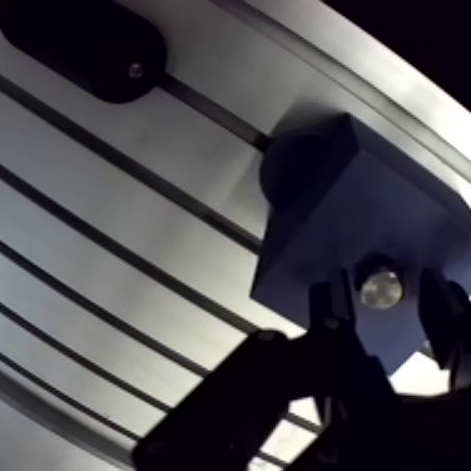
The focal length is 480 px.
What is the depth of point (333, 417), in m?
0.103
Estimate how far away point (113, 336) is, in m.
0.294
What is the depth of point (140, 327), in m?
0.289
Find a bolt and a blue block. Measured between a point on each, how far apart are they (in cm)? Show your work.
Bolt: pixel (380, 288), depth ≈ 17.8 cm
Blue block: pixel (367, 232), depth ≈ 17.6 cm
Offset across the image ≈ 2.2 cm
Depth offset = 17.8 − 17.6 = 0.2 cm
Total distance = √(offset across the image² + depth offset²) = √(2.2² + 0.2²) = 2.2 cm
